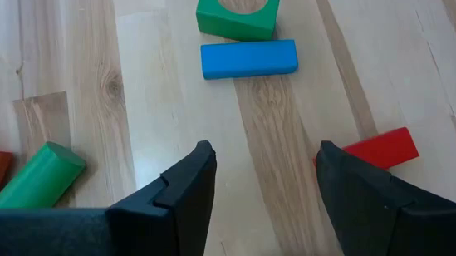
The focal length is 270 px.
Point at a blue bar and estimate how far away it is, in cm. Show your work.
Position in the image: (266, 57)
Opposite edges: (202, 62), (296, 55)
Size in pixels = sqrt((296 - 202)^2 + (62 - 55)^2) = 94 px
Real size ≈ 7.3 cm
Depth = focal length * real size / size in pixels = 270 * 7.3 / 94 = 21.0 cm
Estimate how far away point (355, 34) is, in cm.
23.8
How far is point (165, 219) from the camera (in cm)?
5.4
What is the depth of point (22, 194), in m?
0.169
